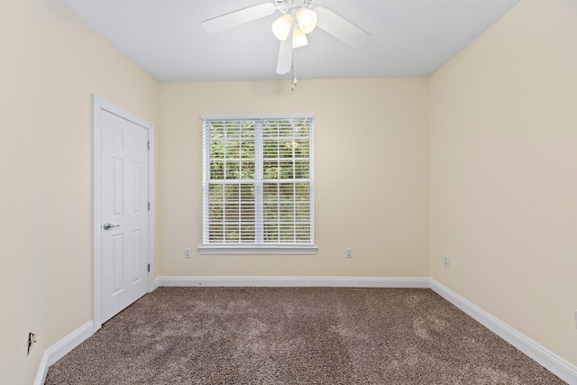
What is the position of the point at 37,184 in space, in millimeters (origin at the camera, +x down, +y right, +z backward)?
(-50, -1534, -1563)

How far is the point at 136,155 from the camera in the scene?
9.34 feet

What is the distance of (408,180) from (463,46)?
1.47 meters

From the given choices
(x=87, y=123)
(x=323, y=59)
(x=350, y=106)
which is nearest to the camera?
(x=87, y=123)

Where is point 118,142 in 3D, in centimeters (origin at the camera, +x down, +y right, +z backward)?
(-49, -169, -255)

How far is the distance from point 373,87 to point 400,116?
0.49 m

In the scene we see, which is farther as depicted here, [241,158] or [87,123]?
[241,158]

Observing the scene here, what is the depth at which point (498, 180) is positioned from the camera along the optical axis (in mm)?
2162

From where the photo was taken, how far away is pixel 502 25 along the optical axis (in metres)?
2.08

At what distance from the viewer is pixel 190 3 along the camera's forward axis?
191 centimetres

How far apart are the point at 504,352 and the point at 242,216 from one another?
9.01 ft

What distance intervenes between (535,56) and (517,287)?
1712mm

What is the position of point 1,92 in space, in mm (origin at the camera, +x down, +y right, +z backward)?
(-456, -1309, -1167)

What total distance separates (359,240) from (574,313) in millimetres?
1868

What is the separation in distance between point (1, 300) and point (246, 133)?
8.44ft

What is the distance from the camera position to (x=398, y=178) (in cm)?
320

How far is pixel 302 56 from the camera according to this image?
2.67m

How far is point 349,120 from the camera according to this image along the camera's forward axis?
3229mm

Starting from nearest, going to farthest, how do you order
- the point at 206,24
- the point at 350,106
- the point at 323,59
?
the point at 206,24, the point at 323,59, the point at 350,106

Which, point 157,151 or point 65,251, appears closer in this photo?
point 65,251

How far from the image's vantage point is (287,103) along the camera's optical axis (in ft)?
10.7

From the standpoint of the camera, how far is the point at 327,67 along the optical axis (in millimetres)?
2900
